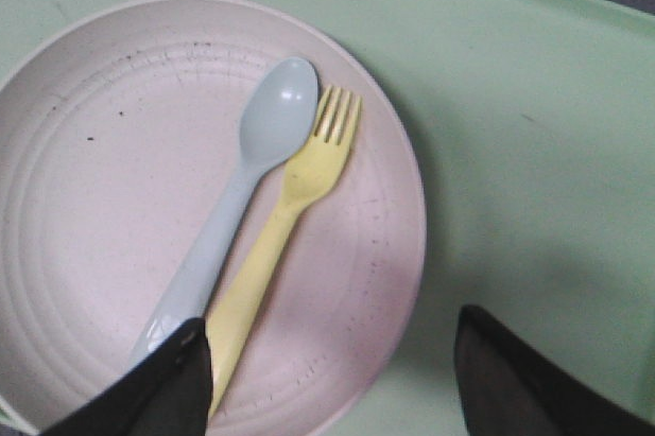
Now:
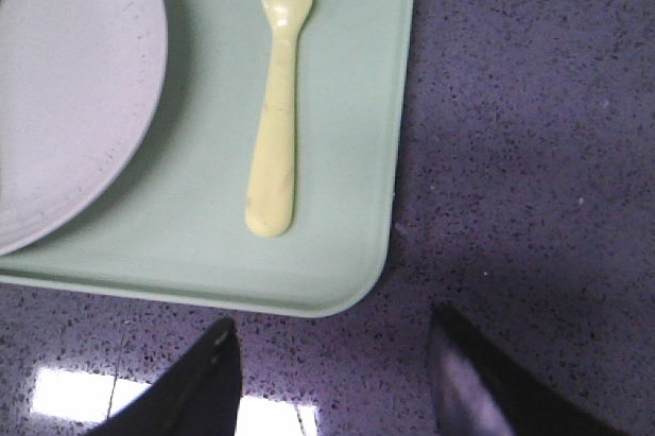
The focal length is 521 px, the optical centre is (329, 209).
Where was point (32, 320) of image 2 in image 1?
out of view
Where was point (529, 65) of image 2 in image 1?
out of view
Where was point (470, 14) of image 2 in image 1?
out of view
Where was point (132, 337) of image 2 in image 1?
out of view
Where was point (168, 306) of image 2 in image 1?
out of view
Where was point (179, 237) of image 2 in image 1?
out of view
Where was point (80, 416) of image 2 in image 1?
out of view
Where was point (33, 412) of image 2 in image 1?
out of view
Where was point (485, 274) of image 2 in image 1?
out of view
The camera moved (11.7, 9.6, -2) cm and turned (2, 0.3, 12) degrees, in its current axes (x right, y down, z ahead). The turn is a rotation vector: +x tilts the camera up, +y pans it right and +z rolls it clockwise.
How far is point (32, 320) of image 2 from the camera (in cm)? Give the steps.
In image 1: out of view, so can't triangulate
Depth ≈ 24.8 cm
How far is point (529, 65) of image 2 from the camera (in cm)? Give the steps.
In image 1: out of view, so can't triangulate
Depth ≈ 26.6 cm
